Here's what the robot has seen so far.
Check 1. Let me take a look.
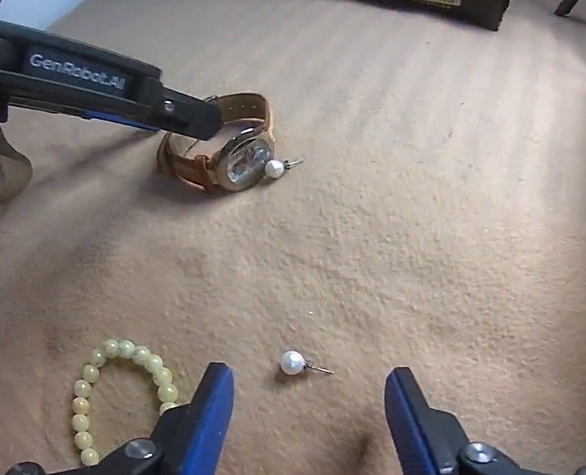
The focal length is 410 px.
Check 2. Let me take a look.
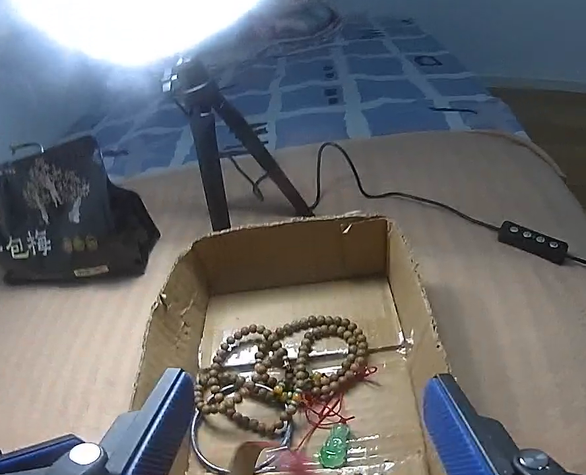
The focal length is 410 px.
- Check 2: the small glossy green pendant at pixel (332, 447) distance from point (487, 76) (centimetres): 168.7
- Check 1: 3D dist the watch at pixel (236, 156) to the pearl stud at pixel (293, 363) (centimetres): 9.6
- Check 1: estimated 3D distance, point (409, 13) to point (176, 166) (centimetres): 23.1
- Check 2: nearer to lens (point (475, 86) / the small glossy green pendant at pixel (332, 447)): small glossy green pendant at pixel (332, 447)
